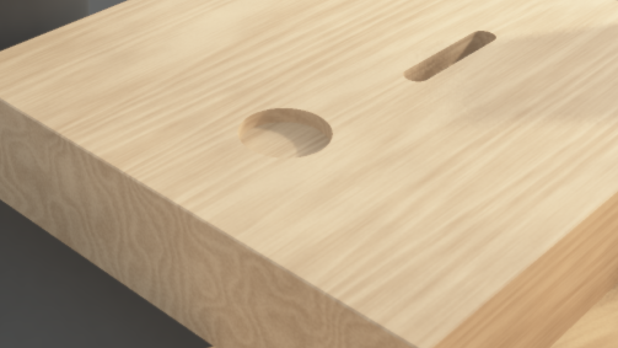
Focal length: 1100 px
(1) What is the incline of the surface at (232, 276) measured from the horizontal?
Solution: 90°.
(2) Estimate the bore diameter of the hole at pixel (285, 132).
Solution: 2.9 cm.
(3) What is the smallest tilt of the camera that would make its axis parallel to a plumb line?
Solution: 56°.
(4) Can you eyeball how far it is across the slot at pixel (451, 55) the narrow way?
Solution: 0.9 cm.
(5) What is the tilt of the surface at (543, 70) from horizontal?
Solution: 0°.
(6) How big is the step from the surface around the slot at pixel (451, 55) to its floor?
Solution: 0.8 cm.
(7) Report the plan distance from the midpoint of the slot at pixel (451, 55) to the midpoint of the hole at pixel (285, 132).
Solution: 7.7 cm.
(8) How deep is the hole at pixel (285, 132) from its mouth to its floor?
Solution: 0.5 cm.
